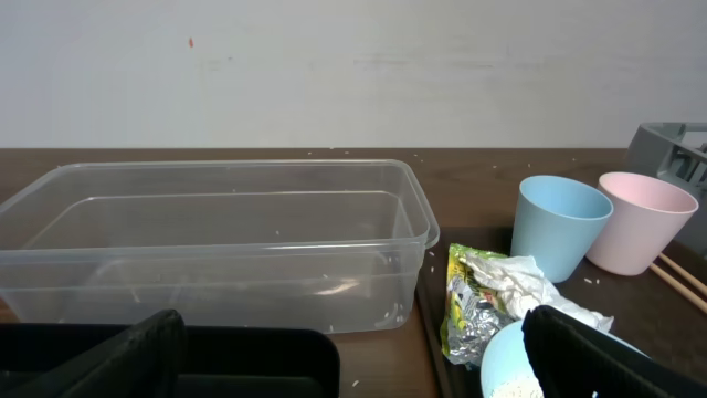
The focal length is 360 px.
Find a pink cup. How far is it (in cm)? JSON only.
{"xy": [636, 244], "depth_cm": 32.2}
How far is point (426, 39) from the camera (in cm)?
53.5
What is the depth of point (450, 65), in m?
0.556
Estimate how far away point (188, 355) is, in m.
0.241
